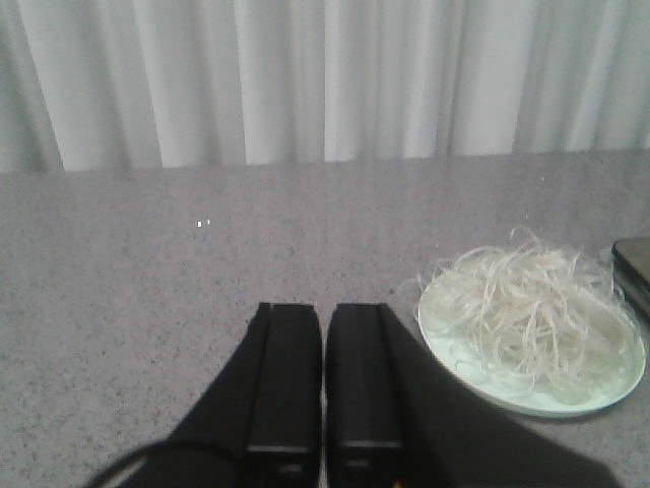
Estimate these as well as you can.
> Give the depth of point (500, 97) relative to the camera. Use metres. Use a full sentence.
Along the camera's viewing axis, point (500, 97) is 0.769 m out.
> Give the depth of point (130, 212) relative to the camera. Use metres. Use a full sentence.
Along the camera's viewing axis, point (130, 212) is 0.672 m out.
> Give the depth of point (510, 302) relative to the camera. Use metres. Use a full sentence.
Along the camera's viewing axis, point (510, 302) is 0.399 m out.
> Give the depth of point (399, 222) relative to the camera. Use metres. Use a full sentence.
Along the camera's viewing axis, point (399, 222) is 0.633 m out.
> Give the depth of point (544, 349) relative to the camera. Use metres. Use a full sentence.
Along the camera's viewing axis, point (544, 349) is 0.381 m out.
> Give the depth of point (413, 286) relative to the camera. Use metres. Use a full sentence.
Along the camera's viewing axis, point (413, 286) is 0.520 m out.
